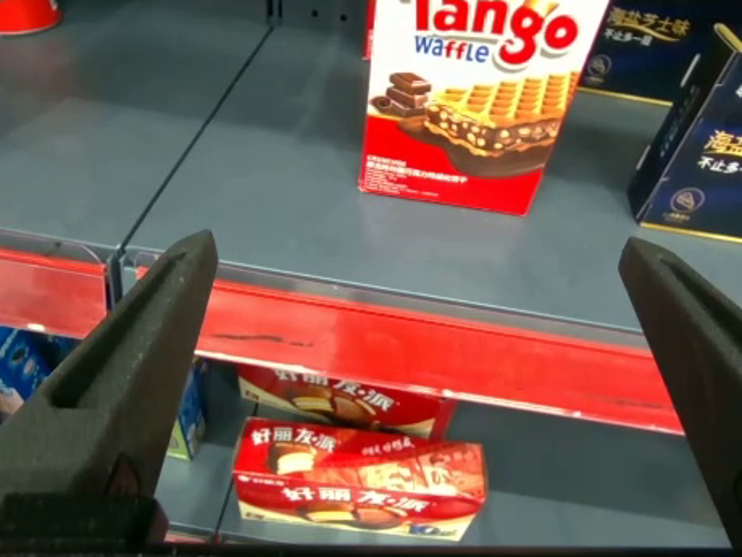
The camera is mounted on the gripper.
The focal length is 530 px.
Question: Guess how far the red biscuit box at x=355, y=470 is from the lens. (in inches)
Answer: about 19.9 in

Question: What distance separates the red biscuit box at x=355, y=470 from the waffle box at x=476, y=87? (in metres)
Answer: about 0.387 m

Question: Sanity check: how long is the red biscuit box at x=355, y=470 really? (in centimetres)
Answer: about 24.5 cm

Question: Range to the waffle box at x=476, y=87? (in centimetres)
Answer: about 25.6 cm

